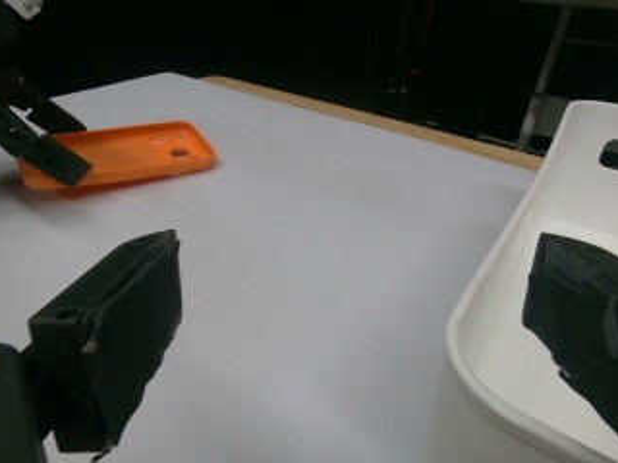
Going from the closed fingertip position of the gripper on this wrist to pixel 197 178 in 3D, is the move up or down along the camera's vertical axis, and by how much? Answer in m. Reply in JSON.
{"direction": "up", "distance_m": 0.053}

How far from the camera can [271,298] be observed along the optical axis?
0.248 metres

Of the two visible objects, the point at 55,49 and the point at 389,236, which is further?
the point at 55,49

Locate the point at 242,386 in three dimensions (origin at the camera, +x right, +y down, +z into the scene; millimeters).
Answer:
(-31, 73, 197)

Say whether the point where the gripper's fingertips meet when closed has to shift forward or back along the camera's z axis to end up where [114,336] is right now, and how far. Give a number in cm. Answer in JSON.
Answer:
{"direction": "back", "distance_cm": 4.6}

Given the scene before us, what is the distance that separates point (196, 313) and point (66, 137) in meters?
0.238

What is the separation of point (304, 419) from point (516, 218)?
12.1 centimetres

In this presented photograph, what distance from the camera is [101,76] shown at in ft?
3.903

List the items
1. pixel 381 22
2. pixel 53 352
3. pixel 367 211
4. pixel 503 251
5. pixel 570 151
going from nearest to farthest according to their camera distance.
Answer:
pixel 53 352, pixel 503 251, pixel 570 151, pixel 367 211, pixel 381 22

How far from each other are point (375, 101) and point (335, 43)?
327 mm

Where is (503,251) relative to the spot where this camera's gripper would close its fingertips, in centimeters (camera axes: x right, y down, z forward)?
(5.3, 0.0, 2.2)

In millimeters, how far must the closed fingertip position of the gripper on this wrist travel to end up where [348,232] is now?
196

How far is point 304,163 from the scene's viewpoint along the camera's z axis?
40.3 centimetres

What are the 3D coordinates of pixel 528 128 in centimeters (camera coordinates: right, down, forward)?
(83.5, -39.4, 158.8)

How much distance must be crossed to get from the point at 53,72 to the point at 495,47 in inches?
60.06

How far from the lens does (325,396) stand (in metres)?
0.194

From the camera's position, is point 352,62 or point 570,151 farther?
point 352,62

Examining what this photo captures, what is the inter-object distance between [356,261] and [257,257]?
0.065 metres

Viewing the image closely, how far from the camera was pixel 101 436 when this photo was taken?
6.5 centimetres

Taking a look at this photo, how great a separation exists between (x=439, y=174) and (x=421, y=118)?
1830mm

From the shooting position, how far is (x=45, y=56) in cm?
102.9

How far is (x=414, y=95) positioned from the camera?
2.027 m

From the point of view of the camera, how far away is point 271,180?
37.3cm

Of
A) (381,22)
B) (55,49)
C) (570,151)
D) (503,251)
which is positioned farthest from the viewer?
(381,22)

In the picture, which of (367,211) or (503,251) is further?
(367,211)

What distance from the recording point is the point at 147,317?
0.251ft

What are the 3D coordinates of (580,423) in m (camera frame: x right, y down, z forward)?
(0.119, 0.084, 0.183)
